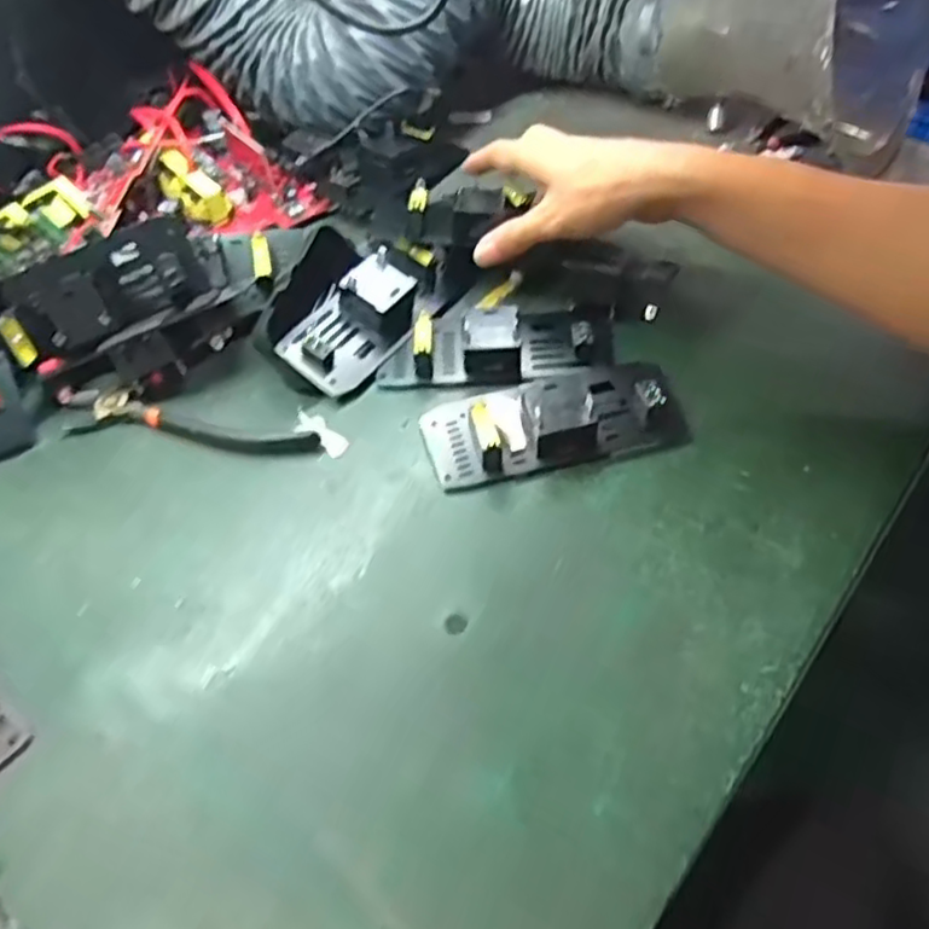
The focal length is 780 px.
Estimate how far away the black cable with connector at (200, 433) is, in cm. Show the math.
Edges: (90, 412), (348, 442)
Actual size ≈ 14.8 cm
Apparent size = √((348 - 90)² + (442 - 412)²) = 260 px
Distance = focal length × actual size / apparent size = 780 × 14.8 / 260 = 44.4 cm
